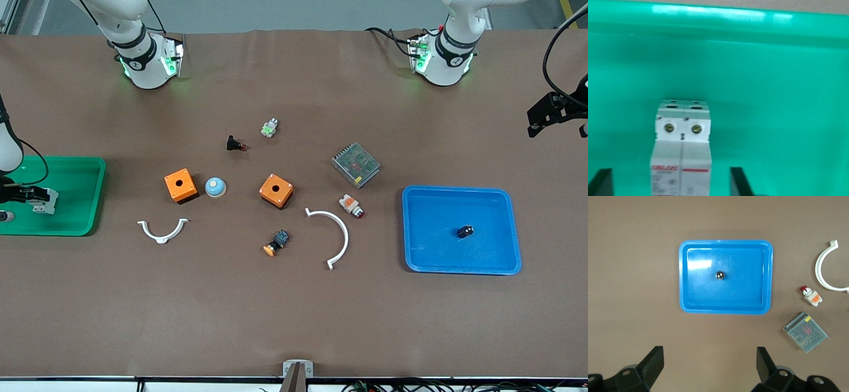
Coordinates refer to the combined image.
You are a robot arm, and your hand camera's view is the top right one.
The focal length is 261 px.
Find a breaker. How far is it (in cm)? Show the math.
Location: (680, 165)
Endpoints: (651, 164), (710, 167)
Size in pixels = sqrt((710 - 651)^2 + (167 - 164)^2) = 59 px
Physical size ≈ 3.5 cm
Depth = focal length * physical size / size in pixels = 261 * 3.5 / 59 = 15.5 cm
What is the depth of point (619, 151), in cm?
22.2
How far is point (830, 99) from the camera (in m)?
0.206
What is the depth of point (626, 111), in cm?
21.2
